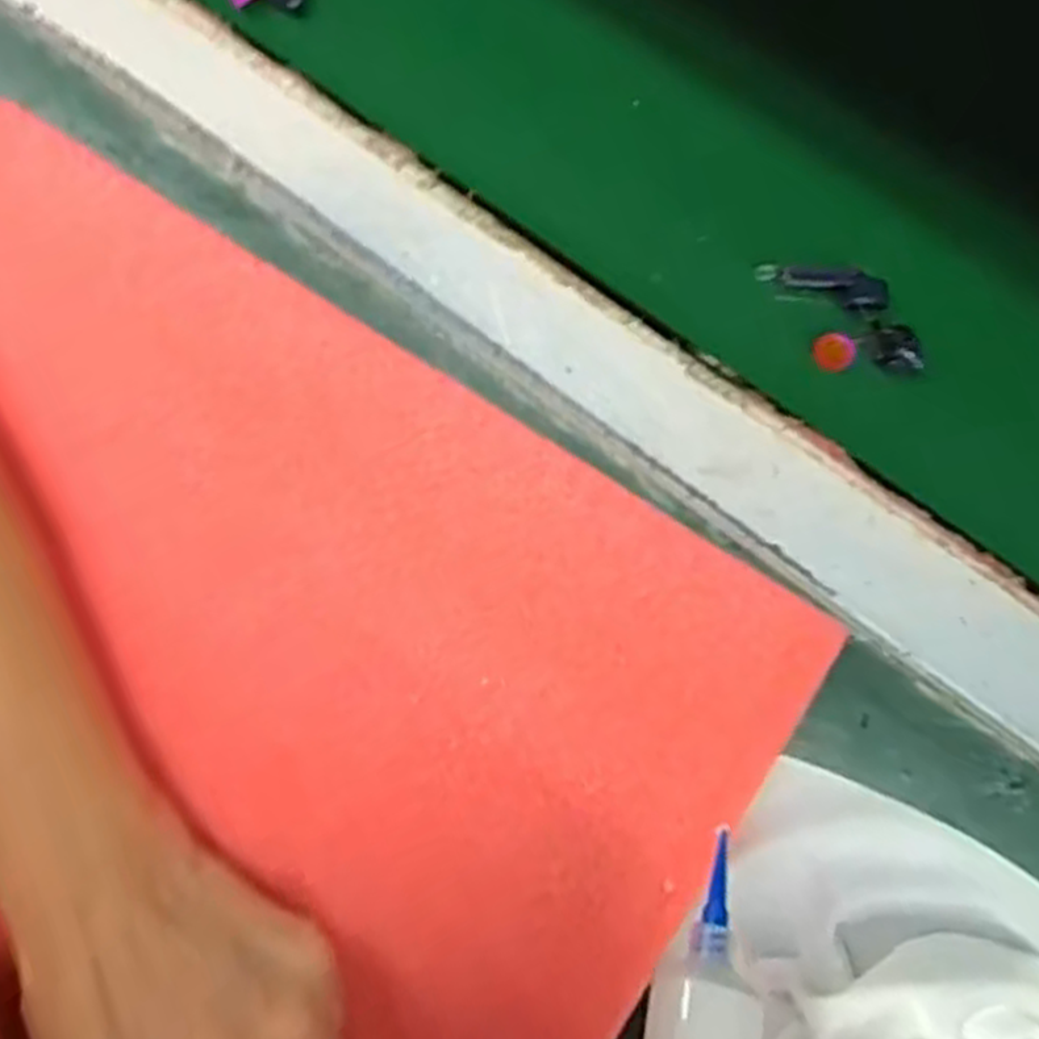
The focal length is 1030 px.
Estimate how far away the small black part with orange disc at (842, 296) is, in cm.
33.6
